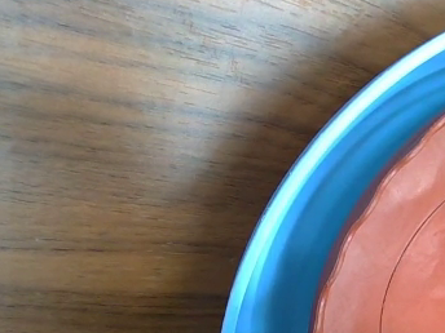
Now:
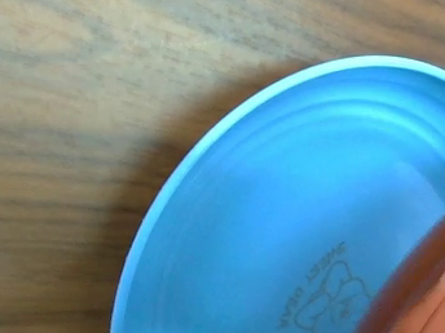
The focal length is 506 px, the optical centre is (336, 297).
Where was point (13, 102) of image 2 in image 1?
out of view
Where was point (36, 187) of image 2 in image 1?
[145, 79]
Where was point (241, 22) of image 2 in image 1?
out of view
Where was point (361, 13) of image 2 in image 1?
out of view
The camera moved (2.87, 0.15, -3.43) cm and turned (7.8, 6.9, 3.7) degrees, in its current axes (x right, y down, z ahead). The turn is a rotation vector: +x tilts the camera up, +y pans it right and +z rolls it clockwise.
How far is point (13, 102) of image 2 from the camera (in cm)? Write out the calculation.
In image 1: out of view, so can't triangulate
Depth ≈ 13.9 cm
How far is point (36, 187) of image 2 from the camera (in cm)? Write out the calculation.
In image 1: (145, 79)
Lens distortion: small
Corrected for the turn = (145, 79) rotated by (-7.8, -6.9, -3.7) degrees = (71, 162)
Parallax in x = 71 − 36 = 35 px
Pixels from centre = 71 − 336 = -265 px
Depth = (focal length × move right − pixels from centre × move ahead) / parallax = (506 × 2.87 − (-265) × (-3.43)) / 35 = (1452.22 − 908.95) / 35 = 543.27 / 35 = 15.5 cm
